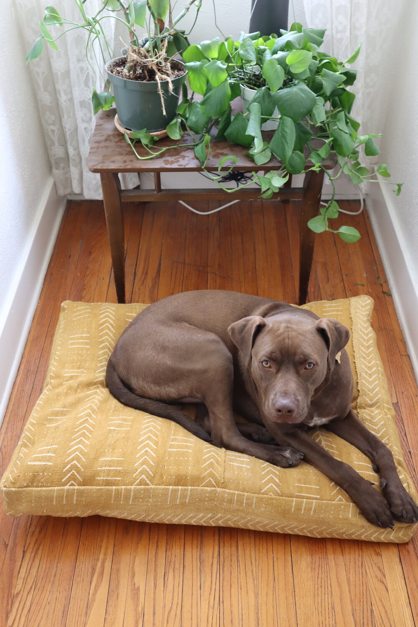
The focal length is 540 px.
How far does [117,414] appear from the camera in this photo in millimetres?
1912

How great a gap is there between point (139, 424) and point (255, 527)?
0.51 meters

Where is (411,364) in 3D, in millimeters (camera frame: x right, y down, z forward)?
(869, 219, 2311)

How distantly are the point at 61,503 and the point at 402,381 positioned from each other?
1.41 m

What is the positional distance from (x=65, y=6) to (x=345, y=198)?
5.71ft

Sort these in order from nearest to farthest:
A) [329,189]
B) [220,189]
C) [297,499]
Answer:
[297,499], [220,189], [329,189]

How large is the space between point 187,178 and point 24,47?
1030 mm

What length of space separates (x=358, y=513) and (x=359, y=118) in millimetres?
1807

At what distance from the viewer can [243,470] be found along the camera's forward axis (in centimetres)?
174

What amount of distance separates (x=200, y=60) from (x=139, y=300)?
3.67ft

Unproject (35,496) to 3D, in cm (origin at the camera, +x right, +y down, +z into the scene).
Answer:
(-54, 57, 169)

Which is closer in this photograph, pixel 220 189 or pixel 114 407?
pixel 114 407

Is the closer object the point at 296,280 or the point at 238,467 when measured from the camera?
the point at 238,467

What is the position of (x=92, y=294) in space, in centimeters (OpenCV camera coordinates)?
(-57, -9, 264)

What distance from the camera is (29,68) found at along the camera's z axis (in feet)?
8.61

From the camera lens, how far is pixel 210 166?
6.68 feet

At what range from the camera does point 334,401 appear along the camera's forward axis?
1.82 m

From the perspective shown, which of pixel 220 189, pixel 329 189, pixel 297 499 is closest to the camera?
pixel 297 499

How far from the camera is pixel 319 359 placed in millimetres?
1656

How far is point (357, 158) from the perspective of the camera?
2.05 metres

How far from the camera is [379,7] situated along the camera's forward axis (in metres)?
2.41

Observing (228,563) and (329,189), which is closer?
(228,563)

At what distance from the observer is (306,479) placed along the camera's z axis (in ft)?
5.69
